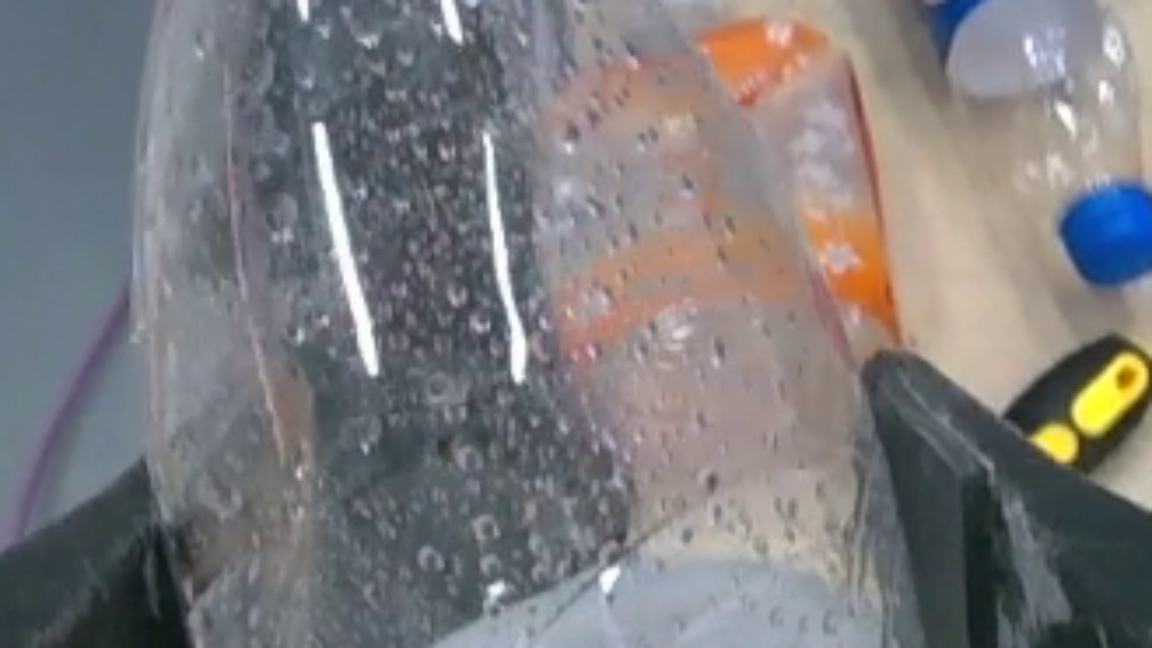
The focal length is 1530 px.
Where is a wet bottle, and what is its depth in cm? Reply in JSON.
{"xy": [530, 513], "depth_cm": 10.6}
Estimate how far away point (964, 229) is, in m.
0.489
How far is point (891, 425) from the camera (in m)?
0.119
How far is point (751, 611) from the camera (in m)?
0.107
